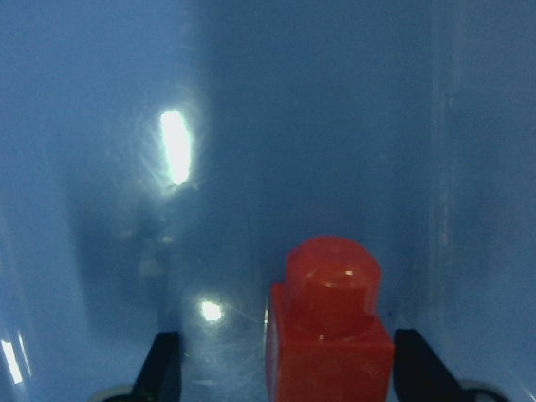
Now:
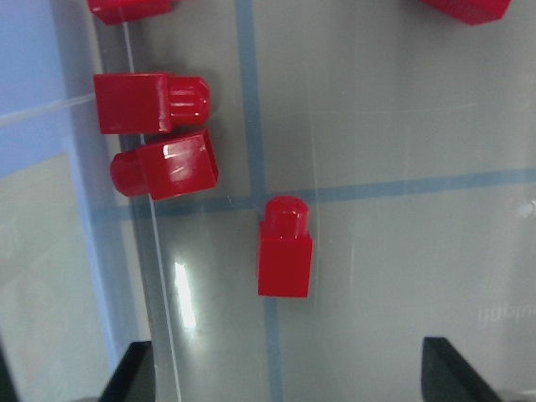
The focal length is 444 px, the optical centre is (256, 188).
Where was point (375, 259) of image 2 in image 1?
out of view
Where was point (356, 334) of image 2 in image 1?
out of view
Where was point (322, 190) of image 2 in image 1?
out of view
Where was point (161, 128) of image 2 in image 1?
out of view
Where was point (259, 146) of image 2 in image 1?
out of view
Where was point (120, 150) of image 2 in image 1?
out of view
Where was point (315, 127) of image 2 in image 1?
out of view
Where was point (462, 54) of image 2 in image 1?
out of view
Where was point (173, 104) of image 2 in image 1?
out of view
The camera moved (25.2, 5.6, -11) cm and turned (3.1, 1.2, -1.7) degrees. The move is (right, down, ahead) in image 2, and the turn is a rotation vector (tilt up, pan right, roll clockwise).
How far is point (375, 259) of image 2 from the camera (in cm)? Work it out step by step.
Match in image 1: out of view, so can't triangulate
Depth by eye ≈ 31.3 cm
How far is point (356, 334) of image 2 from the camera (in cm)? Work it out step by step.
Match in image 1: out of view, so can't triangulate
Depth by eye ≈ 33.0 cm
